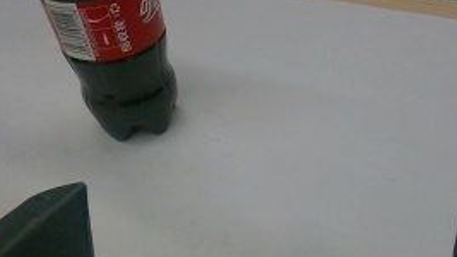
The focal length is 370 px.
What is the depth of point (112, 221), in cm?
21.1
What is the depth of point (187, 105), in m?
0.277
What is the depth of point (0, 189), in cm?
23.2
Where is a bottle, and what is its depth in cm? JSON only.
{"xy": [100, 0], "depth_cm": 17.9}
